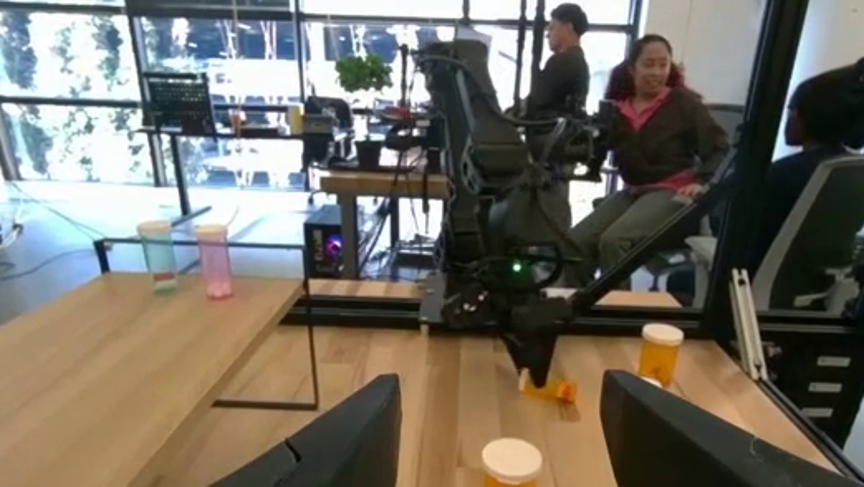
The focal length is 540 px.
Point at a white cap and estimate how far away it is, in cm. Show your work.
Pixel: (513, 461)
Edge pixels: (482, 460), (542, 460)
Size in the image = 542 - 482 = 60 px
True size ≈ 4.5 cm
Distance = focal length · true size / size in the image = 540 · 4.5 / 60 = 40.5 cm
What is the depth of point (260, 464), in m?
0.067
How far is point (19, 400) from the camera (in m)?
0.318
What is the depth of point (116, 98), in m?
3.867
